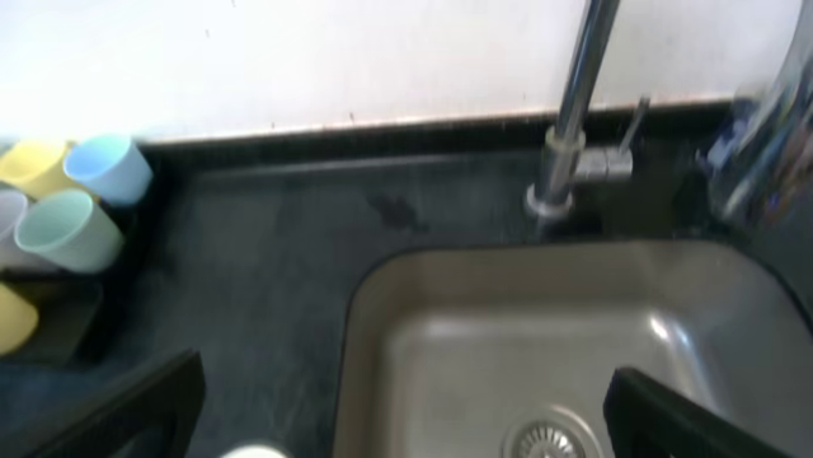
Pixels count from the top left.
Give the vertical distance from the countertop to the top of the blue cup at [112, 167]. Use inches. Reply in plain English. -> Its top is 3.4 inches up.
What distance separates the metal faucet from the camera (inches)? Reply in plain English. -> 15.8 inches, roughly.
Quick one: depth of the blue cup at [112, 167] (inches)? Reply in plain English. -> Roughly 18.0 inches from the viewpoint.
